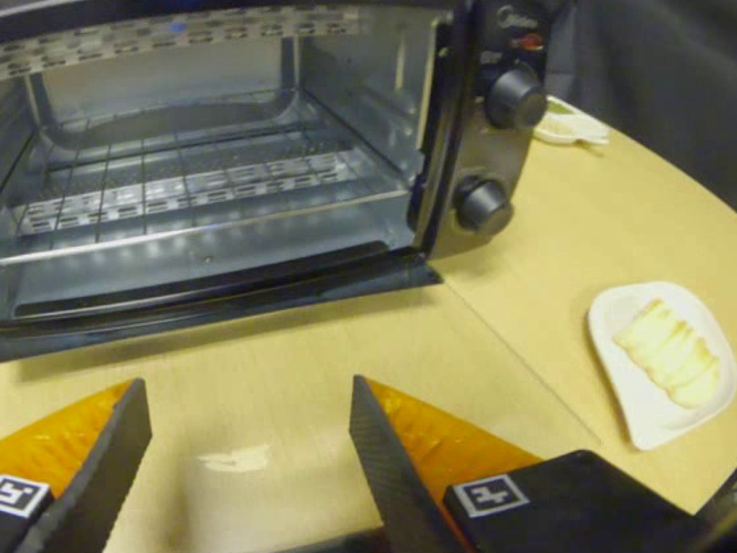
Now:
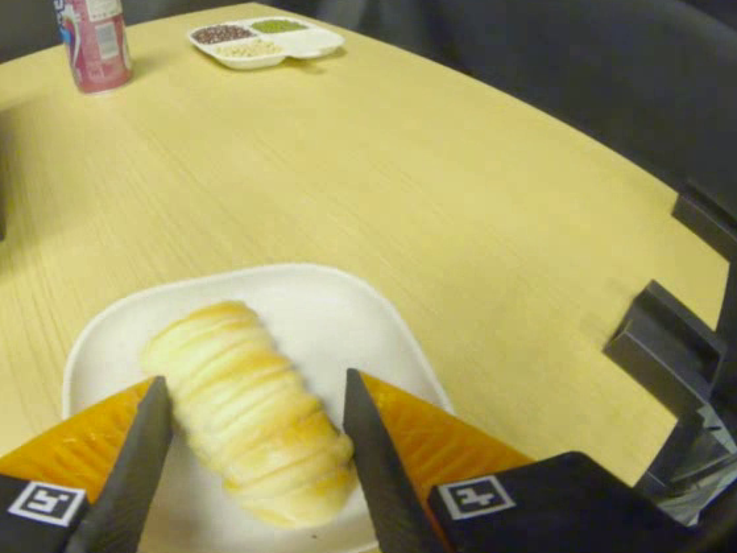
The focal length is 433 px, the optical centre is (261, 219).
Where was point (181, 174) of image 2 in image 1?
[571, 220]
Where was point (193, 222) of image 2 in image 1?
[596, 254]
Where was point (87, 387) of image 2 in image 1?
[603, 344]
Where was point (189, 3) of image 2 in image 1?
hidden
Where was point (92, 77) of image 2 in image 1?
hidden
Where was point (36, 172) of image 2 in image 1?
hidden
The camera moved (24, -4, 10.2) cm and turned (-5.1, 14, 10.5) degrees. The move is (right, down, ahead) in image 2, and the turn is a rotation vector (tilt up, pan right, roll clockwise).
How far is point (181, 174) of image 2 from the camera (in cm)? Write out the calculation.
Same point in image 1: (571, 220)
Lens distortion: too large to triangulate
Depth ≈ 27.1 cm
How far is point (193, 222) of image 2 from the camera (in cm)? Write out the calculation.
Same point in image 1: (596, 254)
Lens distortion: too large to triangulate
Depth ≈ 23.6 cm
